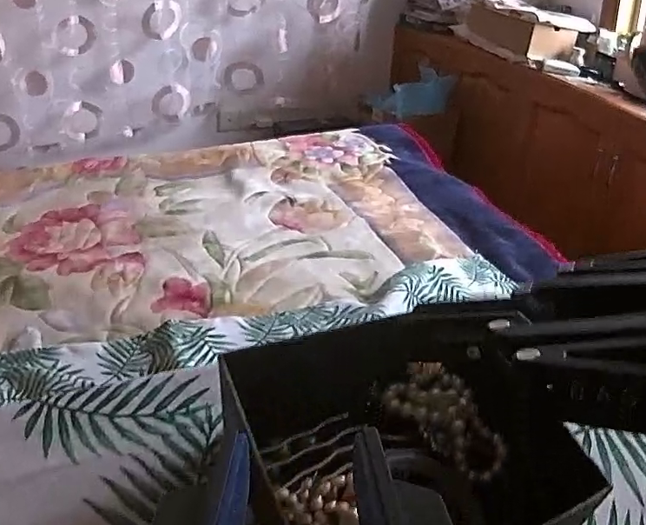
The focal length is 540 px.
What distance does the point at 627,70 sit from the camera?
1433mm

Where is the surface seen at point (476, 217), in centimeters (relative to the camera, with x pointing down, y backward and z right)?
(-9.8, -110.9, 32.6)

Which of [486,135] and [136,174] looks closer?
[136,174]

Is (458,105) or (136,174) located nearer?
(136,174)

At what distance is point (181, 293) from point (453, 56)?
1.487 metres

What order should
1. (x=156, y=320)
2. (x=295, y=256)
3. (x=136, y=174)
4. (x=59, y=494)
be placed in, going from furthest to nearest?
1. (x=136, y=174)
2. (x=295, y=256)
3. (x=156, y=320)
4. (x=59, y=494)

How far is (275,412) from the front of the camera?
24.2 cm

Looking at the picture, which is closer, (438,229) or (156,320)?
(156,320)

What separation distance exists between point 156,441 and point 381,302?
0.539m

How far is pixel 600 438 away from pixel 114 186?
3.585 feet

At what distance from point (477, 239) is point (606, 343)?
3.025 feet

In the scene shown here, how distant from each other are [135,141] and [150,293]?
128.3cm

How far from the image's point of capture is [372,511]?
90 millimetres

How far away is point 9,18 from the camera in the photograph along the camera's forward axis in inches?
56.84

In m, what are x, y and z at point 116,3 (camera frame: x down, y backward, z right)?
(-0.910, -1.600, -0.697)

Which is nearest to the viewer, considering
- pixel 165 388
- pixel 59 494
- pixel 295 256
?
pixel 59 494

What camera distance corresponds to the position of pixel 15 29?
1474 mm

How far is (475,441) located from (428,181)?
1.048m

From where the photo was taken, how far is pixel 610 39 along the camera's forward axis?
1546 millimetres

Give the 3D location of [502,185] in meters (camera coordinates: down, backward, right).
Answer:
(-0.271, -1.757, 0.614)

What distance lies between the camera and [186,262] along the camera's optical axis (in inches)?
34.96

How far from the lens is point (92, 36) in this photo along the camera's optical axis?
5.326 ft

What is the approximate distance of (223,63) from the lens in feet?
6.200
